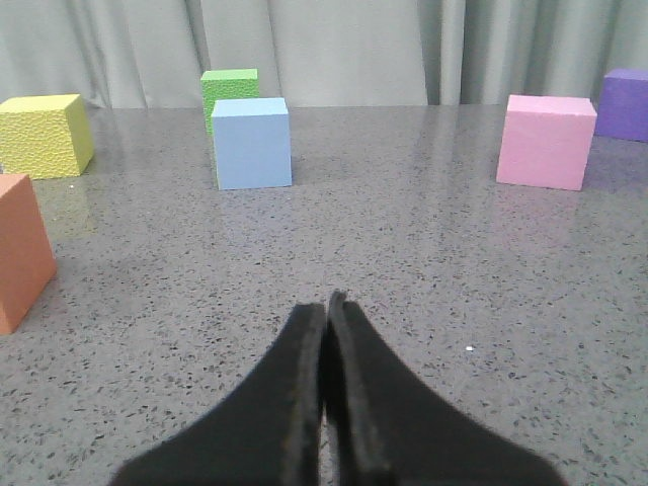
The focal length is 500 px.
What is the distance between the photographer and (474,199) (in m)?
0.378

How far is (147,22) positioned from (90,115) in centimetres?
14.0

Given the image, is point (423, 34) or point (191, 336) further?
point (423, 34)

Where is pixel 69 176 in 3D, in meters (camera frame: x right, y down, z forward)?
(-0.226, -0.039, 0.442)

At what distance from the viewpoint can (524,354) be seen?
22.3cm

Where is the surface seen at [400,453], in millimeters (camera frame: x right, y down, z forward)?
(9, 28, 60)

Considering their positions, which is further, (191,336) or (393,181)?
(393,181)

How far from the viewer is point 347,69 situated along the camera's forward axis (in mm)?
658

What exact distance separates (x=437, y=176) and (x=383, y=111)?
0.786 ft

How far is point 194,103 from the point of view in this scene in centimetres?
67.8

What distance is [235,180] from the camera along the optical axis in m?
0.404

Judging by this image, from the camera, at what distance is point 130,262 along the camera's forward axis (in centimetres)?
30.5

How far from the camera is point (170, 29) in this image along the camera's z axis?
2.082 feet

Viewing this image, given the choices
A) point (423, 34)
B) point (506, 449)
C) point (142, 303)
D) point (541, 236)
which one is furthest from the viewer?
point (423, 34)

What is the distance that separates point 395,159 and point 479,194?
0.106 m

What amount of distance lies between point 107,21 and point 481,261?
1.923ft

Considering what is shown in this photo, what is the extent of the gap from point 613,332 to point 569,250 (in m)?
0.079

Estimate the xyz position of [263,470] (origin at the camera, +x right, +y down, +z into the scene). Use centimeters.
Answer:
(-0.7, 2.8, 5.7)

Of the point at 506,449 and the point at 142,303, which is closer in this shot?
the point at 506,449

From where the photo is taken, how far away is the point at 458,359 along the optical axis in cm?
22.1

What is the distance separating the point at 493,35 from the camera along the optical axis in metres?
0.651

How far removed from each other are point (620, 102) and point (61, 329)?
523mm

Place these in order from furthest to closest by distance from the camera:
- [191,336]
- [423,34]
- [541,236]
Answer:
[423,34], [541,236], [191,336]
